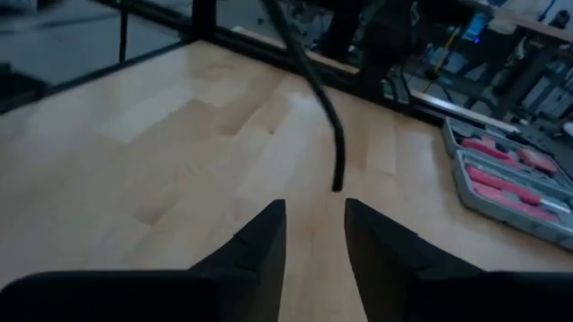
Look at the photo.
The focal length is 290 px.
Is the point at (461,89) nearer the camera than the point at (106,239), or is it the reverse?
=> the point at (106,239)
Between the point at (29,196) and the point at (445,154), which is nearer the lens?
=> the point at (29,196)
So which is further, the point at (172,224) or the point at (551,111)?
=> the point at (551,111)
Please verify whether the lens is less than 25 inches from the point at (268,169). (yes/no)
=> yes
